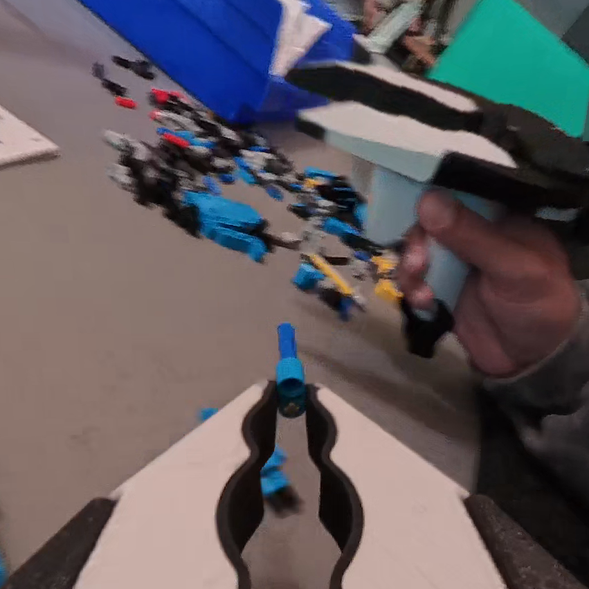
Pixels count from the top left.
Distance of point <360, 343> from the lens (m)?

Close to 0.373 m.

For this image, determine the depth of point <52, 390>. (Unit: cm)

Around 20.5 cm.

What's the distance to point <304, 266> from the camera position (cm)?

Somewhere near 38.2 cm.

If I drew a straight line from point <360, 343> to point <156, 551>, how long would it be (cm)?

I'd say 30.4 cm.

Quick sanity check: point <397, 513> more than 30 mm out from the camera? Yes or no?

Yes

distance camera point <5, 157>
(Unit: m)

Depth: 0.304 m.

